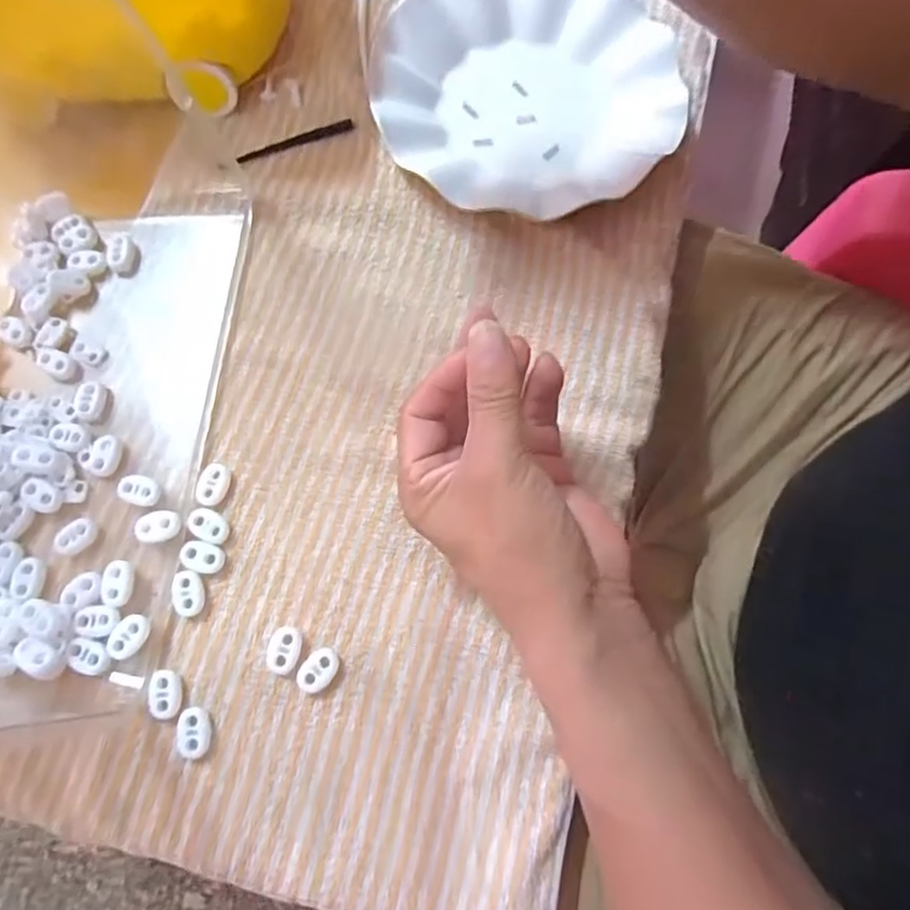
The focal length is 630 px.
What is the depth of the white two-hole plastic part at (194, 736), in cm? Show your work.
Edges: (194, 705), (194, 761)
Actual size ≈ 2.6 cm
Size in the image = 761 - 705 = 56 px
Distance = focal length × actual size / size in the image = 630 × 2.6 / 56 = 29.2 cm
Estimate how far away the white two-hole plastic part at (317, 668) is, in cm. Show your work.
Edges: (333, 649), (303, 692)
Actual size ≈ 2.6 cm
Size in the image = √((333 - 303)² + (692 - 649)²) = 52 px
Distance = focal length × actual size / size in the image = 630 × 2.6 / 52 = 31.5 cm
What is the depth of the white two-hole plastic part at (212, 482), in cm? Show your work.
Edges: (219, 463), (207, 507)
Actual size ≈ 2.4 cm
Size in the image = √((219 - 207)² + (507 - 463)²) = 46 px
Distance = focal length × actual size / size in the image = 630 × 2.4 / 46 = 32.9 cm
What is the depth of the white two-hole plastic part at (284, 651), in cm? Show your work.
Edges: (284, 626), (284, 676)
Actual size ≈ 2.5 cm
Size in the image = 676 - 626 = 50 px
Distance = focal length × actual size / size in the image = 630 × 2.5 / 50 = 31.5 cm
